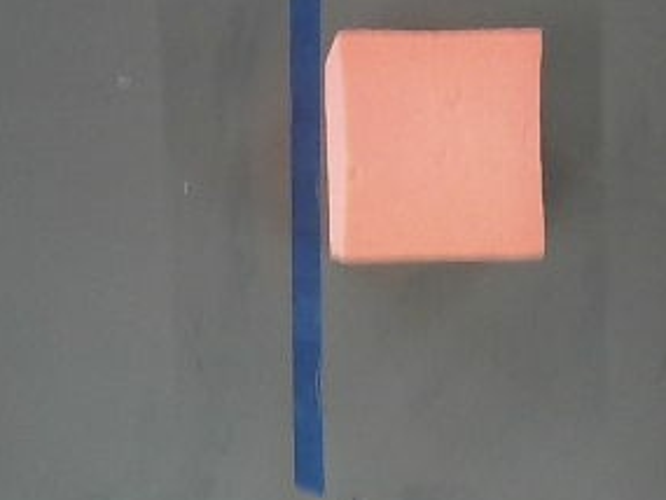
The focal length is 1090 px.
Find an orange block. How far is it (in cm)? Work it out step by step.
Location: (433, 113)
Edge pixels: (433, 32), (436, 261)
Size in pixels = √((436 - 433)² + (261 - 32)²) = 229 px
Physical size ≈ 6.3 cm
Depth = focal length × physical size / size in pixels = 1090 × 6.3 / 229 = 30.0 cm
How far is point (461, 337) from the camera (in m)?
0.37
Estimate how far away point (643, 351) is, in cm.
37.3
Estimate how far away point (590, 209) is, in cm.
36.7
